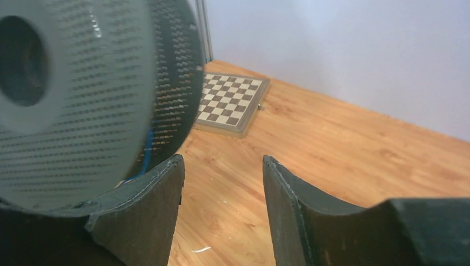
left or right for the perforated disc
left
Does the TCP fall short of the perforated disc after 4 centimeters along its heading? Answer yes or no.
no
